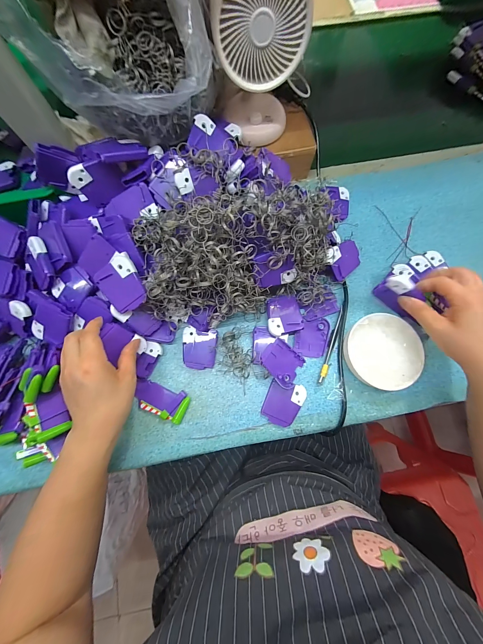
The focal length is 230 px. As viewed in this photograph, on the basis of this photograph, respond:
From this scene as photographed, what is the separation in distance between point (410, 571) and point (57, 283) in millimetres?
492

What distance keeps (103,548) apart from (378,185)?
98.9cm

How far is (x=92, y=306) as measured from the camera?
312 millimetres

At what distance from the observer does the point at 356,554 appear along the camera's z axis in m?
0.22

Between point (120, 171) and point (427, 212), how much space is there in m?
0.51

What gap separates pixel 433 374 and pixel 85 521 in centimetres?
48.1

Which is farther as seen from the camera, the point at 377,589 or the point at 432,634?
the point at 377,589

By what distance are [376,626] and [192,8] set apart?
1.792ft

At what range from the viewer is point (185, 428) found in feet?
1.07

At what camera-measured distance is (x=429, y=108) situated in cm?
52.9

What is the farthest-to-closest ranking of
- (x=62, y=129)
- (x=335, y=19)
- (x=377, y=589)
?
(x=335, y=19) → (x=62, y=129) → (x=377, y=589)

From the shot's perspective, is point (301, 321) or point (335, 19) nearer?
point (301, 321)

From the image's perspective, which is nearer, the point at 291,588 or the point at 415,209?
the point at 291,588

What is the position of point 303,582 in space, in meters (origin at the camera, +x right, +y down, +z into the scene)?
(0.055, 0.229, 0.204)

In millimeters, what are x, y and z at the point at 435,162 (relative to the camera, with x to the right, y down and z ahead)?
(370, -305, 443)

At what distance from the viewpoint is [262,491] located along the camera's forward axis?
1.023ft

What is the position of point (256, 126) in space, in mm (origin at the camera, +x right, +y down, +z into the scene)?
(22, -298, 352)

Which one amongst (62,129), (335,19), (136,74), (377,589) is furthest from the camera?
(335,19)

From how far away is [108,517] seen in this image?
1.904 ft

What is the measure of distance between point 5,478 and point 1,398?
10.9 centimetres

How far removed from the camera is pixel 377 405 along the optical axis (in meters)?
0.34

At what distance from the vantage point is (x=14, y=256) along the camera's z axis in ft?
1.05

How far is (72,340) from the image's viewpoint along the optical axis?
0.26m
